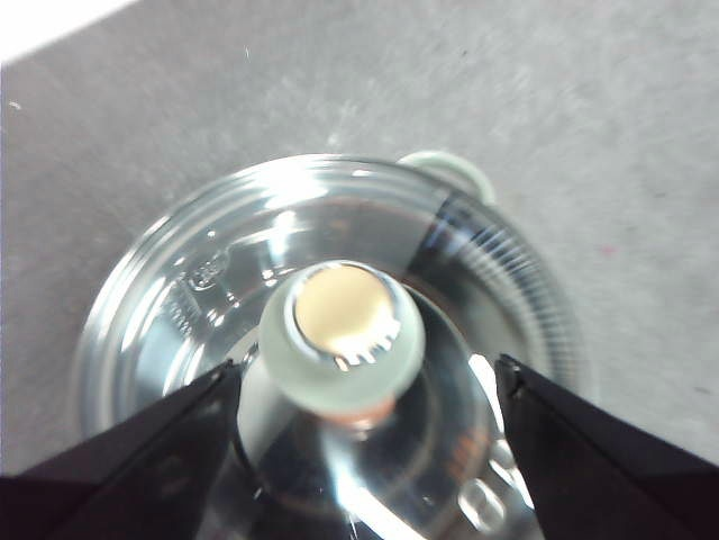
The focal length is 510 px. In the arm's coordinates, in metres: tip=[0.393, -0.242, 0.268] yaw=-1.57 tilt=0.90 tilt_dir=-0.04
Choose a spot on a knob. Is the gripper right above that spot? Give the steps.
Knob: at (343, 335)
Spot straight below the gripper: (353, 494)
Gap right in the picture ≈ -0.007 m
Gap up in the picture ≈ 0.035 m
Picture right, in the arm's axes = (cos(yaw), sin(yaw)) = (cos(-1.57), sin(-1.57)) = (0.001, -1.000)
Picture up, in the arm's axes = (-sin(yaw), cos(yaw)) = (1.000, 0.001)
Move = gap right * picture right + gap up * picture up = -0.007 * (0.001, -1.000) + 0.035 * (1.000, 0.001) = (0.035, 0.007) m
Target = tip + move = (0.393, -0.242) + (0.035, 0.007) = (0.428, -0.235) m
Length of the move = sqrt(0.035^2 + 0.007^2) = 0.036 m
Lined up (within 0.02 m)? 0.036 >= 0.02, so no
